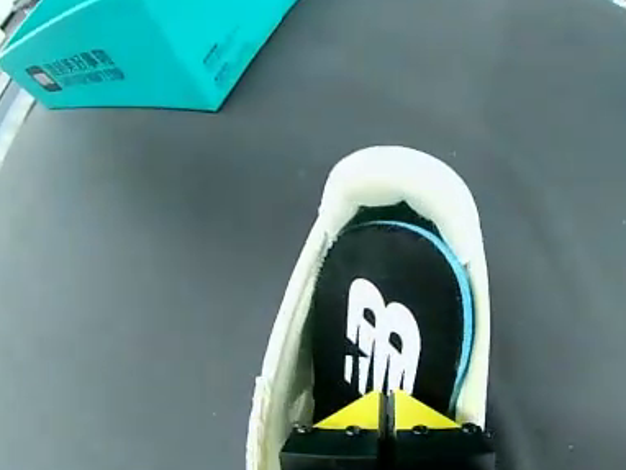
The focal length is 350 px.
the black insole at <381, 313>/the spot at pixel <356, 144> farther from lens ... the spot at pixel <356, 144>
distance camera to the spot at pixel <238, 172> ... 24.1 centimeters
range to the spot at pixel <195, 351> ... 21.0 centimeters
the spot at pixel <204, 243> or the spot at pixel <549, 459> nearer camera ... the spot at pixel <549, 459>
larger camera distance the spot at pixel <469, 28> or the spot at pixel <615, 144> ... the spot at pixel <469, 28>
